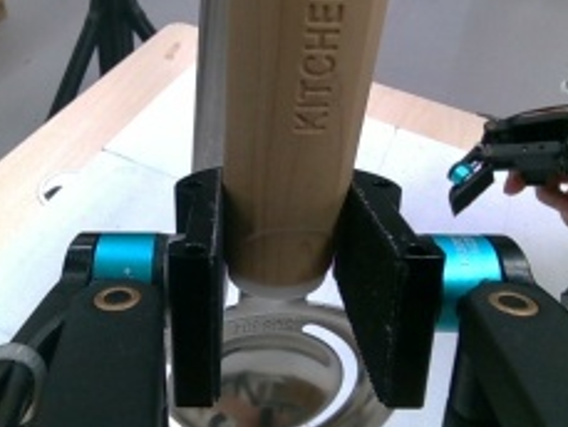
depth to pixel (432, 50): 211 cm
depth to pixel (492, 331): 7 cm
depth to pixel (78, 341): 6 cm
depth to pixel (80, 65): 137 cm
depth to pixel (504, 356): 6 cm
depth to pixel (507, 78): 204 cm
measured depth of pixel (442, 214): 53 cm
